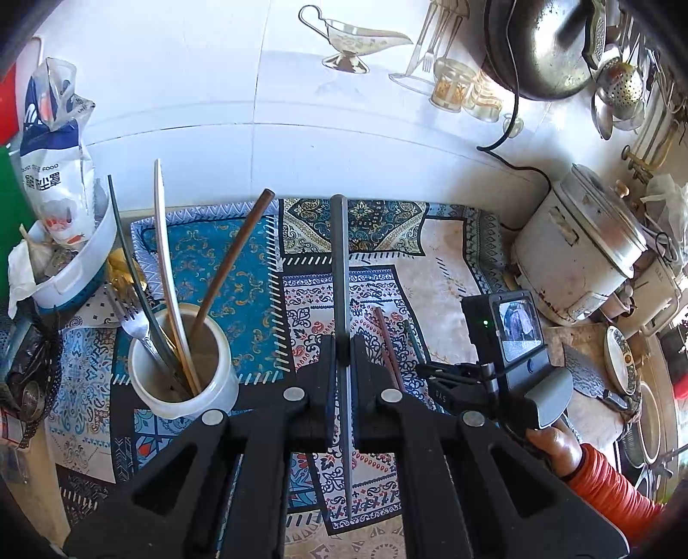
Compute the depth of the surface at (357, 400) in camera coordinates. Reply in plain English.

Looks like 7.9 centimetres.

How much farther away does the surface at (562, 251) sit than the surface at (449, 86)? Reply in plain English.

About 7.9 centimetres.

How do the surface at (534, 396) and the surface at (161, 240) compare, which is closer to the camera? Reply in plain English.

Looks like the surface at (534, 396).

